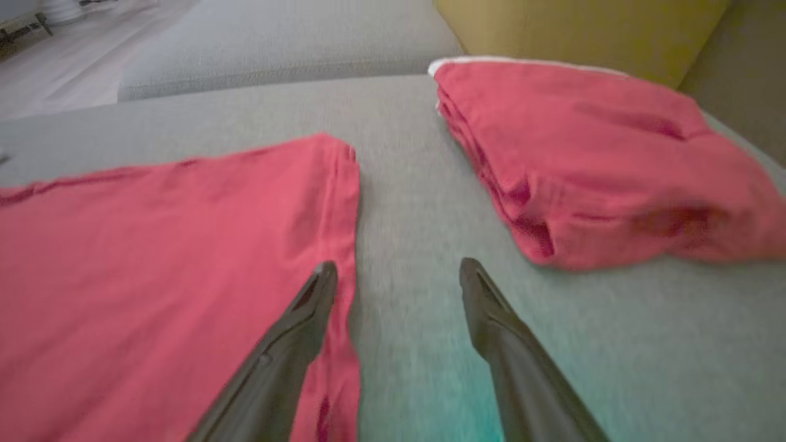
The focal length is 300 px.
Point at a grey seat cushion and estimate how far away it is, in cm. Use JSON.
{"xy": [241, 43], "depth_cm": 42.8}
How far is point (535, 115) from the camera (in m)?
0.159
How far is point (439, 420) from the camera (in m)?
0.102
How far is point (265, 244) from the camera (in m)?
0.133
